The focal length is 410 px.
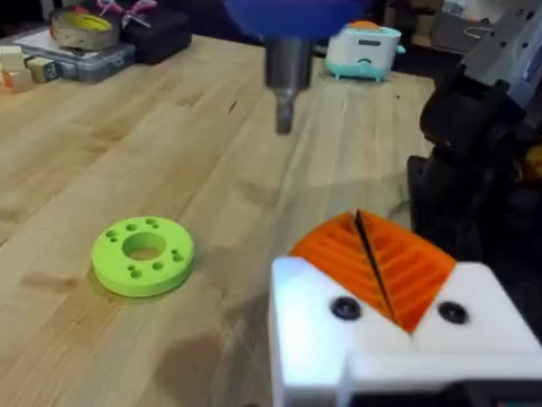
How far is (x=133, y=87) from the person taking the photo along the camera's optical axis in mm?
679

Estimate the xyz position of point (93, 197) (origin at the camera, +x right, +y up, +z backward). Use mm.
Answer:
(-192, 7, -437)

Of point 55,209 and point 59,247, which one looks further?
point 55,209

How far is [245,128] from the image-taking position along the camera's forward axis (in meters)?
0.609

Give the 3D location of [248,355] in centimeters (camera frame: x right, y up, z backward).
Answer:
(-1.7, -11.6, -31.1)

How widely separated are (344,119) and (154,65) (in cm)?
37.3

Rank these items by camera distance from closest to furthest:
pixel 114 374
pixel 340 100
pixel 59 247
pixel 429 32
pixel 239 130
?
pixel 114 374, pixel 59 247, pixel 239 130, pixel 340 100, pixel 429 32

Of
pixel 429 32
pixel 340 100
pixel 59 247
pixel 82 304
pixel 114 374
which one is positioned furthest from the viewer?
pixel 429 32

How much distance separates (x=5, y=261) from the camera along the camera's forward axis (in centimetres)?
35.2

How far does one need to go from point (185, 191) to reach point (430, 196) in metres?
0.279

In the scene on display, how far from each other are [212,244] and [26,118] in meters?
0.354

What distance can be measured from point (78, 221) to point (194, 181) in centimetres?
13.8

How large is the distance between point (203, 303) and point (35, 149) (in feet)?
1.038

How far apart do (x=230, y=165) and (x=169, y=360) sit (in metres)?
0.279

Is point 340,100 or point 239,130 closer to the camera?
point 239,130

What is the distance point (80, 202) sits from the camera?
0.427m

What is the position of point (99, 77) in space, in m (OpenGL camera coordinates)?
(-0.283, 0.208, -0.673)

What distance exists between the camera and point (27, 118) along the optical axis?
555mm

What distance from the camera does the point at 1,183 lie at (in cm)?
43.7

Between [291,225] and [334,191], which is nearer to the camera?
[291,225]

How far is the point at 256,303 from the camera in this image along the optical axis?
1.156 ft

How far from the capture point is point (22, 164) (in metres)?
0.470

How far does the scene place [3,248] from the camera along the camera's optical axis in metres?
0.363
